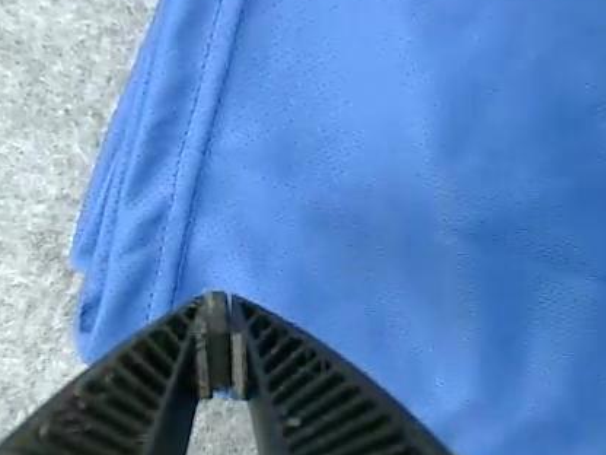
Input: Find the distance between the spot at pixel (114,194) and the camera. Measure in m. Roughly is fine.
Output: 0.17 m.
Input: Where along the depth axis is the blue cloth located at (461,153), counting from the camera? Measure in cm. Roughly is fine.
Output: 18 cm.
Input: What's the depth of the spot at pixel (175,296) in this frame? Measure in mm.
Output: 175 mm.
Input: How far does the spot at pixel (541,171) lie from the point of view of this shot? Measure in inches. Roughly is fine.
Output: 7 in.
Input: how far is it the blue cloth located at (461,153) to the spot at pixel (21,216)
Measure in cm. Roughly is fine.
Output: 12 cm.
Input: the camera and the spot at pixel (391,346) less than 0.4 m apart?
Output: Yes.
